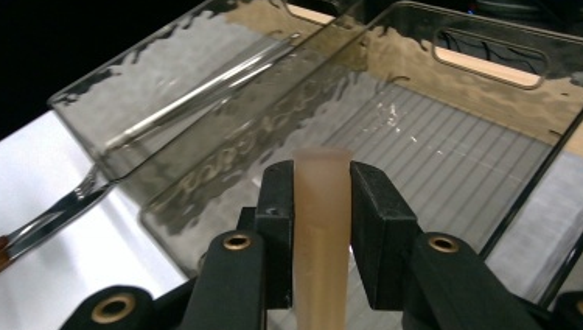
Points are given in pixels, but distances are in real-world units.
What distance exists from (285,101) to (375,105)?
4.36 inches

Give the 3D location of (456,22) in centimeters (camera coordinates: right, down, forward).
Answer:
(12.4, -10.8, 25.5)

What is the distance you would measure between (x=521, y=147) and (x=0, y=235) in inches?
17.95

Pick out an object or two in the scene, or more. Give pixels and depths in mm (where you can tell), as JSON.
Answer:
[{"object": "beige tapered handle", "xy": [322, 234]}, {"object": "fork-like utensil", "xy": [67, 206], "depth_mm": 314}]

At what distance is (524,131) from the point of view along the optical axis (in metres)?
0.260

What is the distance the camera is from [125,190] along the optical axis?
8.81 inches

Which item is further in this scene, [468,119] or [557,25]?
[557,25]

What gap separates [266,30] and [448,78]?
0.236 meters

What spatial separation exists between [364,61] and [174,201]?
0.620 feet

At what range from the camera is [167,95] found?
376mm

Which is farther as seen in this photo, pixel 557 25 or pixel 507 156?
pixel 557 25

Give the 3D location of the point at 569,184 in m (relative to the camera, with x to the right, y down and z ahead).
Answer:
(0.186, 0.013, 0.226)

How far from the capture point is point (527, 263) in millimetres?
202

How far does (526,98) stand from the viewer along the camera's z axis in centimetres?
25.1

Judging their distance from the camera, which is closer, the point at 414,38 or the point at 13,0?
the point at 414,38

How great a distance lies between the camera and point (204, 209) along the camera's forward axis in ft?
0.755

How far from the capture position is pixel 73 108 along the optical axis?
312 millimetres

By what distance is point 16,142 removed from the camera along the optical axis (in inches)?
15.80
